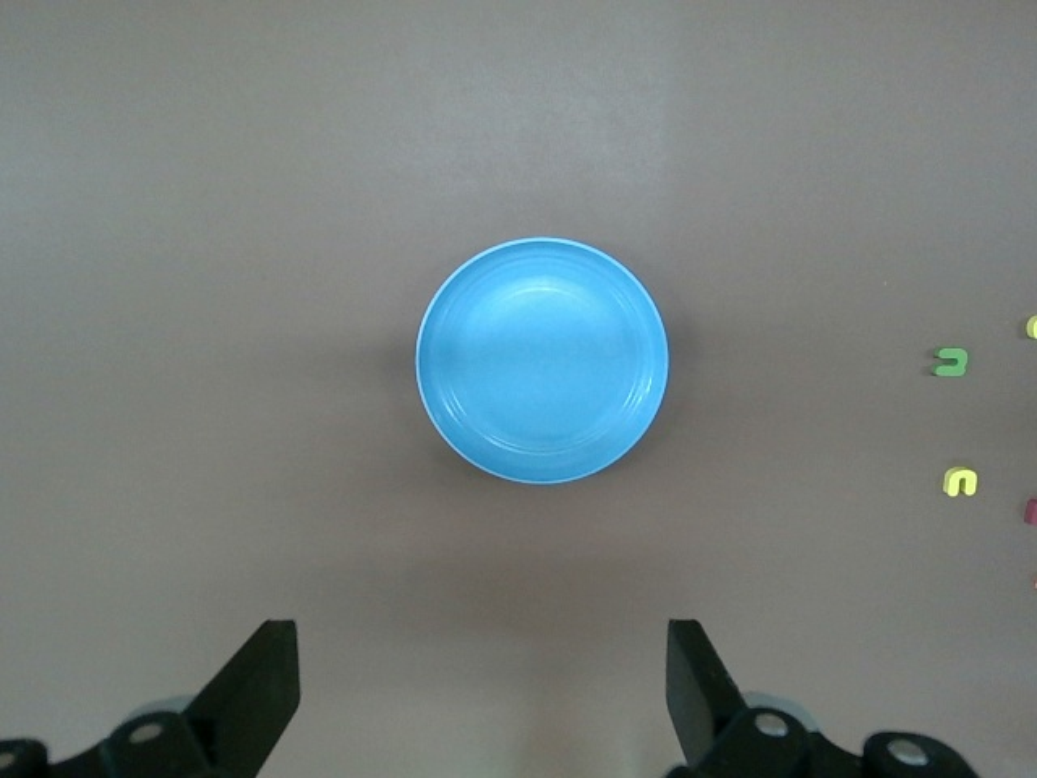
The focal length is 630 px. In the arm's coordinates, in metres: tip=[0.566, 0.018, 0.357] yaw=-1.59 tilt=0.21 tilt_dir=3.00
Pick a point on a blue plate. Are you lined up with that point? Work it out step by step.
Blue plate: pixel (543, 362)
Where the gripper would land: (520, 344)
Offset right in the image ≈ 0.018 m
Offset up in the image ≈ -0.015 m
Image right, in the arm's axes = (cos(yaw), sin(yaw)) = (cos(-1.59), sin(-1.59)) = (-0.019, -1.000)
Image up, in the arm's axes = (-sin(yaw), cos(yaw)) = (1.000, -0.019)
Move = offset right · image right + offset up · image up = 0.018 · (-0.019, -1.000) + (-0.015) · (1.000, -0.019) = (-0.015, -0.018) m
New position = tip + move = (0.566, 0.018) + (-0.015, -0.018) = (0.551, 0.000) m
Length of the move = √((-0.015)² + (-0.018)²) = 0.023 m
Lined up (within 0.02 m)? 0.023 ≥ 0.02, so no
